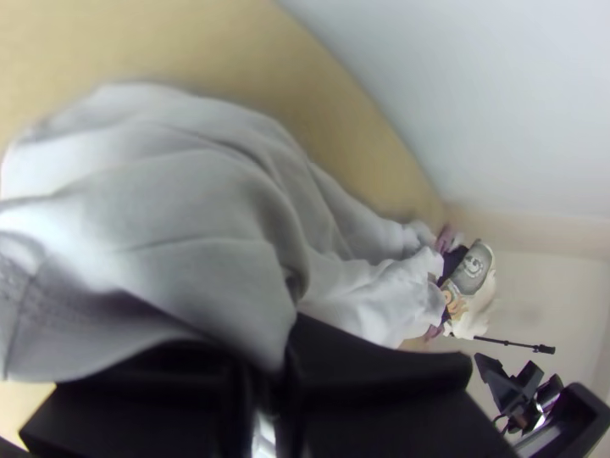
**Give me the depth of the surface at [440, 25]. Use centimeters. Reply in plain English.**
The z-distance from the camera to the surface at [440, 25] is 29.5 centimeters.

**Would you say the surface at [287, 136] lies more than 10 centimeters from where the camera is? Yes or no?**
Yes

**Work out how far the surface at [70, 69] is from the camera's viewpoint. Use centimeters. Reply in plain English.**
The depth of the surface at [70, 69] is 9.9 centimeters.

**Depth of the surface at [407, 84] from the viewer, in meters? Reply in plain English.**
The distance between the lens and the surface at [407, 84] is 0.448 meters.

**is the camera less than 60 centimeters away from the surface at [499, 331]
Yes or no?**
No

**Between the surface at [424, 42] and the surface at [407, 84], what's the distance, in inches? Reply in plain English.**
A string stretched from the surface at [424, 42] to the surface at [407, 84] would measure 4.3 inches.

